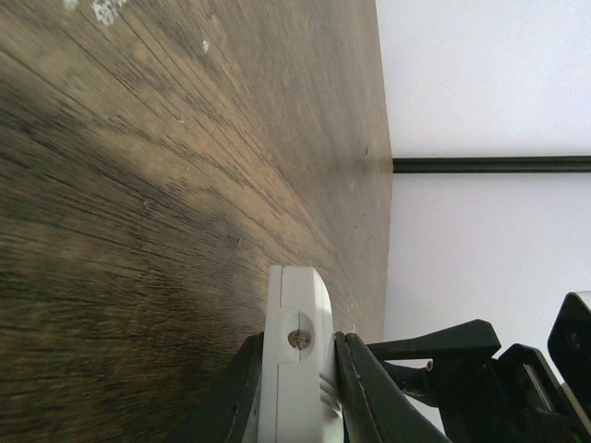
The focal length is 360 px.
Which is closer to the camera if you compare pixel (249, 189) and pixel (490, 318)? Pixel (249, 189)
Can you tell me whether pixel (378, 46) or pixel (246, 222) is closer to the camera? Pixel (246, 222)
So how far away from us is pixel (283, 418) in this picture? A rough figure will do. Say it as you would aloud. Sixty-nine millimetres
